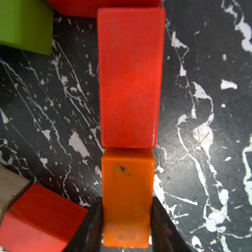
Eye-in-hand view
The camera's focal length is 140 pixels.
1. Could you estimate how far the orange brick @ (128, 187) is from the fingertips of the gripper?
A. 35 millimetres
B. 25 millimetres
B
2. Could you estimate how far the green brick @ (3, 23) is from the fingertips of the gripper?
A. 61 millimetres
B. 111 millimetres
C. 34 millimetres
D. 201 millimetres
B
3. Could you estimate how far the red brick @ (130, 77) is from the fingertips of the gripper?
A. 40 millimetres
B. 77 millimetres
B
